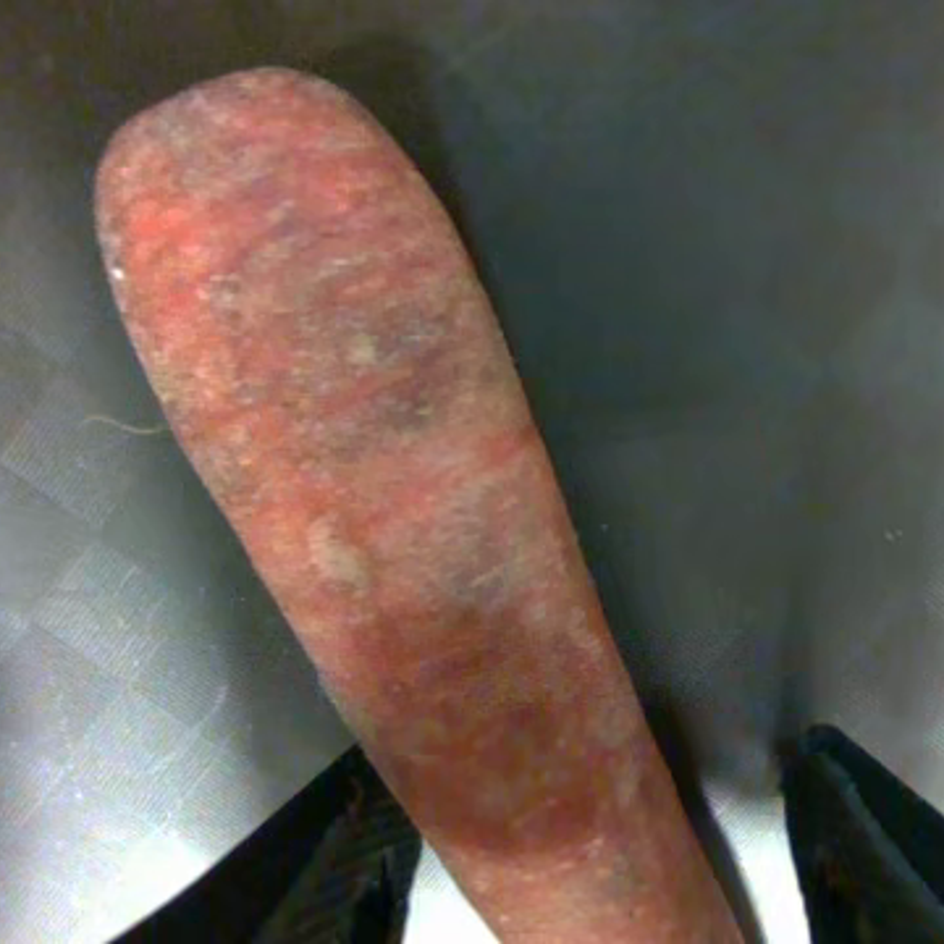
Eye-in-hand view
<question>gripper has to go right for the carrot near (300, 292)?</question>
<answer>no</answer>
